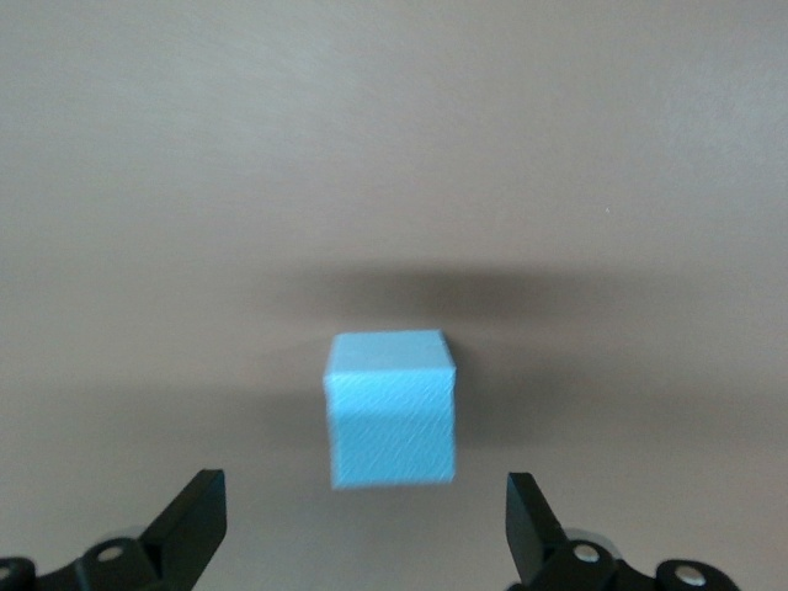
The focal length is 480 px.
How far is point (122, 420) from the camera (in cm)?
29.9
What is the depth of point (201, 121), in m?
0.258
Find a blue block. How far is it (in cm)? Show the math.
Position in the image: (387, 381)
Opposite edges: (327, 411), (453, 406)
Size in pixels = √((453 − 327)² + (411 − 406)²) = 126 px
Actual size ≈ 5.8 cm
Depth = focal length × actual size / size in pixels = 480 × 5.8 / 126 = 22.1 cm
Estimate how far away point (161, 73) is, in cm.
25.0
